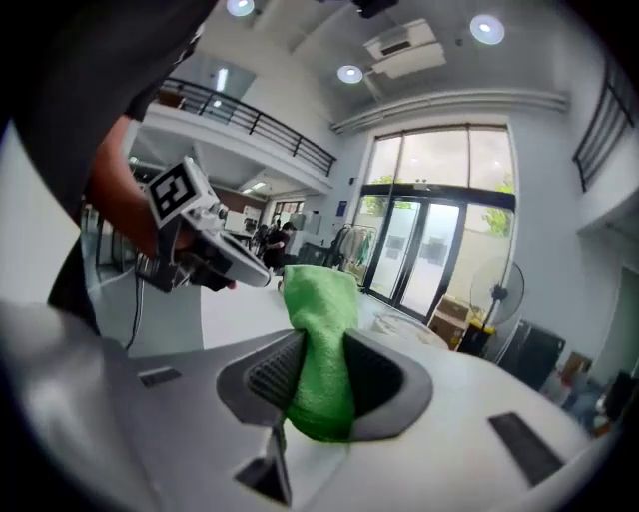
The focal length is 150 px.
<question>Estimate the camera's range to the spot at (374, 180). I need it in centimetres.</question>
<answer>approx. 379.6 centimetres</answer>
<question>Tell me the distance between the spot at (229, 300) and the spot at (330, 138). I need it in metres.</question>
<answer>approx. 5.526 metres</answer>
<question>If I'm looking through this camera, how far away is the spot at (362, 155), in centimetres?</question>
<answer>approx. 380.7 centimetres</answer>
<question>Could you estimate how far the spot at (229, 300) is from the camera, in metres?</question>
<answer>approx. 0.422 metres</answer>
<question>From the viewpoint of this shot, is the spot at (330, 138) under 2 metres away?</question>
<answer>nope</answer>
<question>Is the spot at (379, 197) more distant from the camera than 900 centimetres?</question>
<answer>nope</answer>
